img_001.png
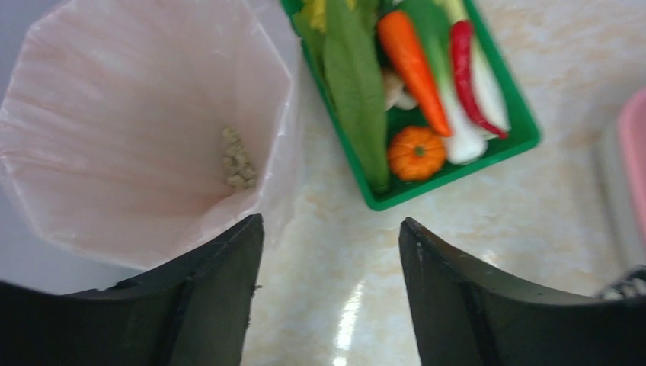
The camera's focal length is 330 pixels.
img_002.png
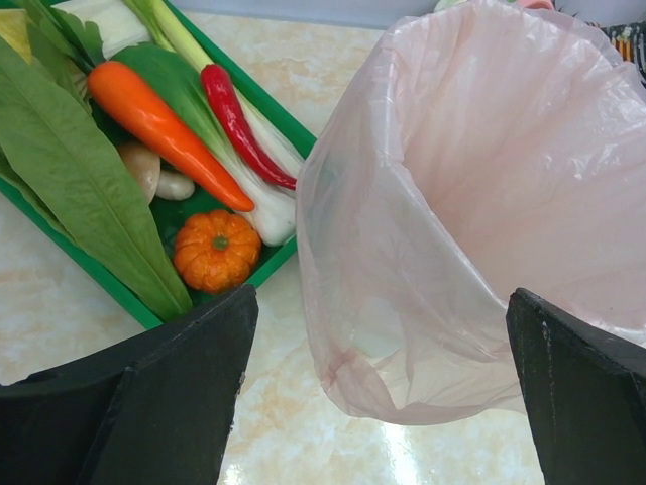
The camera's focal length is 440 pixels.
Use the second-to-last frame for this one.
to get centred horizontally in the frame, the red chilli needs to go left.
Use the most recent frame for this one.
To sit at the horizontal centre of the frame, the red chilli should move right.
